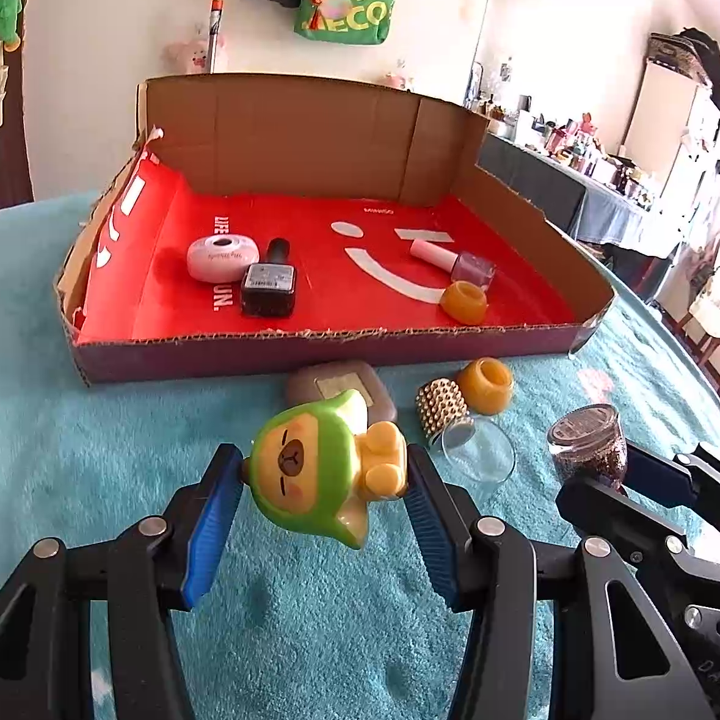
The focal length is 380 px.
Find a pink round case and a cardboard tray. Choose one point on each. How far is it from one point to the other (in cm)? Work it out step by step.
Pink round case: at (223, 258), depth: about 24.2 cm
Cardboard tray: at (323, 349), depth: about 19.0 cm
Offset in the image plane: about 9.1 cm
Depth offset = 24.2 - 19.0 = 5.2 cm
Total distance = sqrt(offset in the image plane^2 + depth offset^2) = sqrt(9.1^2 + 5.2^2) = 10.5 cm
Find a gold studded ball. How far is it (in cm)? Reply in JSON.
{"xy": [439, 404], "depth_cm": 18.6}
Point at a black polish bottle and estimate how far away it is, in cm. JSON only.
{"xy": [269, 282], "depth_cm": 23.2}
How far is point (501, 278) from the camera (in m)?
0.328
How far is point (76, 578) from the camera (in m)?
0.060
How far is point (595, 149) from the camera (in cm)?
133.4
